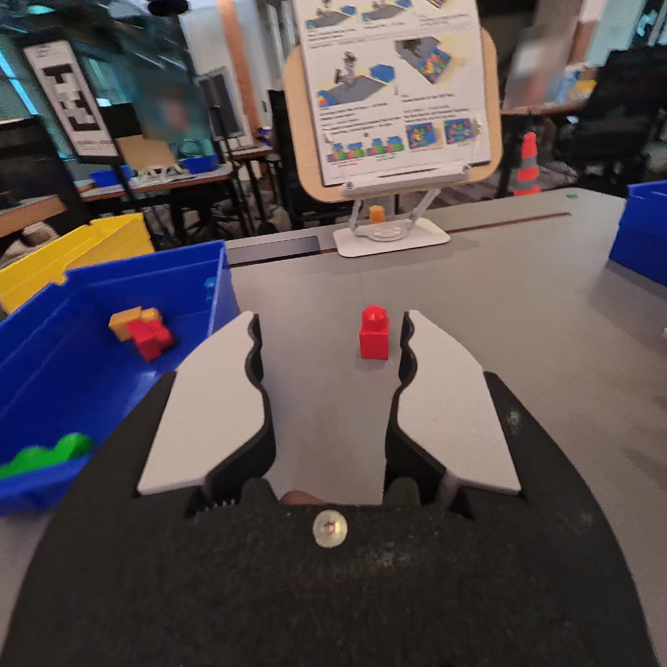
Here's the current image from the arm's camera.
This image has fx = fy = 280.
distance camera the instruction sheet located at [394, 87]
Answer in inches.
Close to 17.5 in.
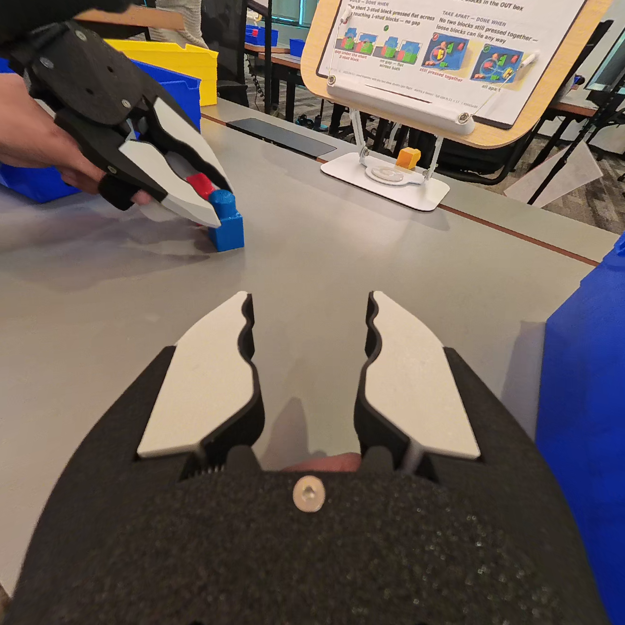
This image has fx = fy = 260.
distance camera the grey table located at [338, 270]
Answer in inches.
Close to 11.9 in.
